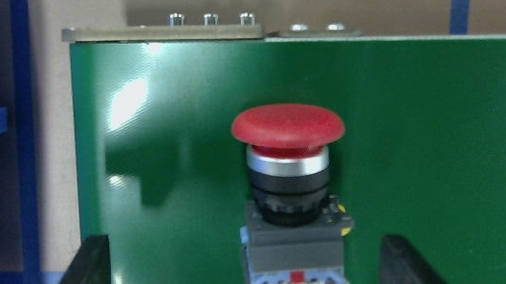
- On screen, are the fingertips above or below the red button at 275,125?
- In the picture, the fingertips are below the red button at 275,125.
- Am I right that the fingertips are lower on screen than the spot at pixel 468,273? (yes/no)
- No.
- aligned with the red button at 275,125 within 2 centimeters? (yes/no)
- no
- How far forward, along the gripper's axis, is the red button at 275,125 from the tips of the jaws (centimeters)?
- The red button at 275,125 is 1.3 centimeters ahead.
